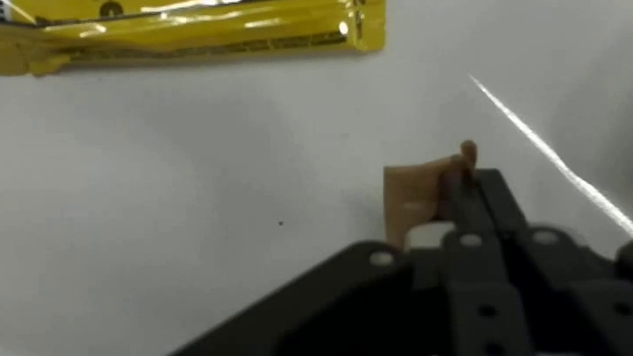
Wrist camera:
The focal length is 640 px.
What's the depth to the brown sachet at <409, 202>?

about 17.3 centimeters

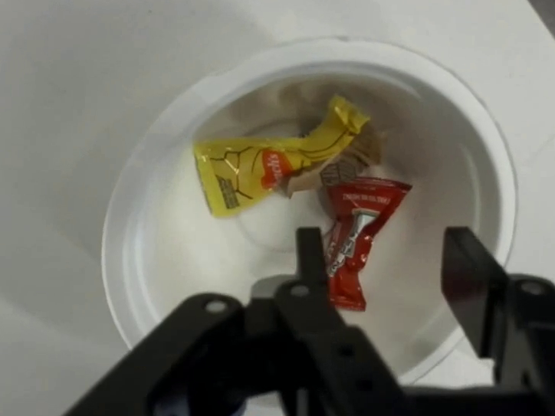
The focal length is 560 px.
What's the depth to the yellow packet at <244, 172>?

about 22.7 centimeters

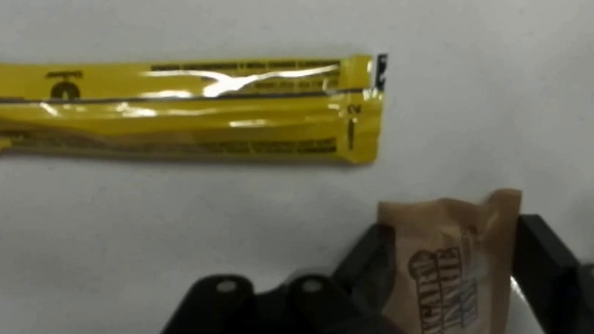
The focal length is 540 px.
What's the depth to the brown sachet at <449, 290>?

about 15.5 centimeters

